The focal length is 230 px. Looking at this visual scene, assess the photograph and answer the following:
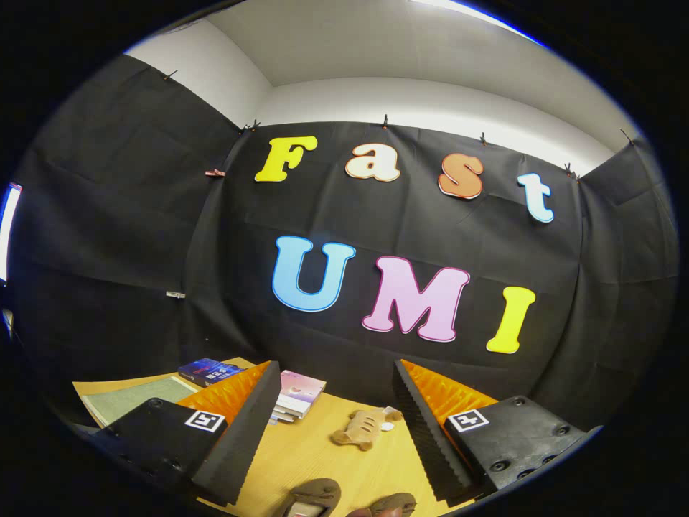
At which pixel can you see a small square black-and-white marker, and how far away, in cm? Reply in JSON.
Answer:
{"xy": [204, 420], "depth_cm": 5.5}

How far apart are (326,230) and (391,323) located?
500 millimetres

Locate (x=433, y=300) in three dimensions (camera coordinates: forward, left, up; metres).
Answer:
(0.812, -0.329, -0.175)

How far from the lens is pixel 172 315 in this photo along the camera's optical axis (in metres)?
0.94

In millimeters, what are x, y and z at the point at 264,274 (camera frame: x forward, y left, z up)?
(1000, 354, -80)

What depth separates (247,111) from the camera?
1.35 metres

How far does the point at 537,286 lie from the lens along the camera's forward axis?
71.3cm

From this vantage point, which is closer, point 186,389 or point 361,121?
point 186,389

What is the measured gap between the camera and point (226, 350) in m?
1.00

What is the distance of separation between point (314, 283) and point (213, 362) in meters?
0.54

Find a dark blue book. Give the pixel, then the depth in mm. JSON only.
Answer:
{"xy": [208, 372], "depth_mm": 598}

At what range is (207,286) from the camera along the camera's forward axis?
41.86 inches

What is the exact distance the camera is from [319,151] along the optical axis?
1084 millimetres

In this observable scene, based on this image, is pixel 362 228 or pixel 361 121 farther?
pixel 361 121

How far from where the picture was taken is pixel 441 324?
786 millimetres

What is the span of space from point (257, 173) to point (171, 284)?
0.81m

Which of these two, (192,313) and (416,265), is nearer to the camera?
(416,265)

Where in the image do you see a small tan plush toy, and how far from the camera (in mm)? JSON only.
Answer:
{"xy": [364, 427], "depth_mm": 469}

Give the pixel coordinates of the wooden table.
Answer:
[308,452]

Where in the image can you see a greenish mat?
[135,399]

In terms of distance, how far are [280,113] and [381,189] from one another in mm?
1164

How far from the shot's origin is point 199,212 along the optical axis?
112.6 centimetres
